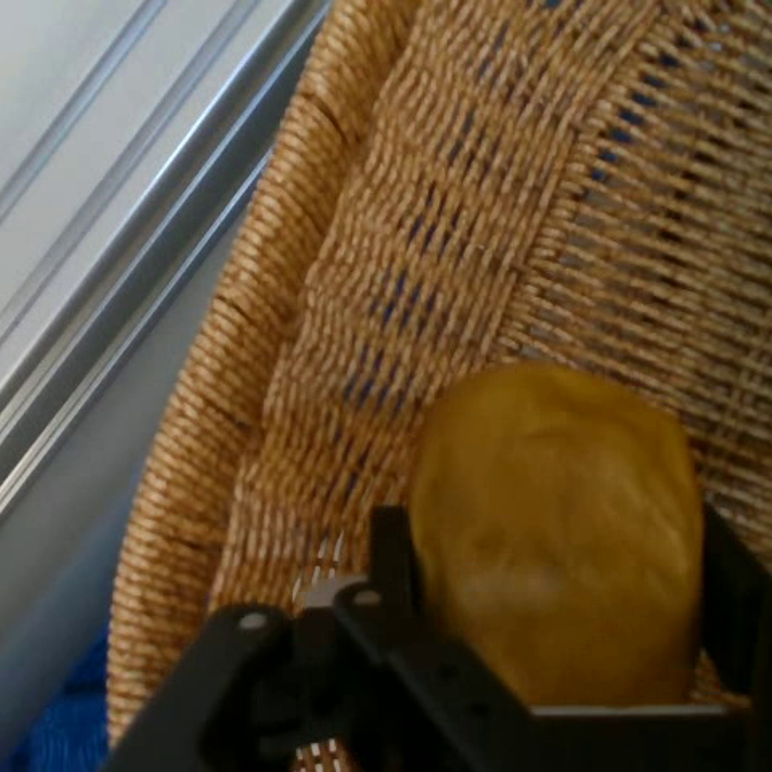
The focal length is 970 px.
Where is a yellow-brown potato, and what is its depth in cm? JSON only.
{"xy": [554, 521], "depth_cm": 15.3}
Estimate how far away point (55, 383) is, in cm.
34.7
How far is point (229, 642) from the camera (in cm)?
12.9
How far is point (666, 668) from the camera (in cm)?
15.0
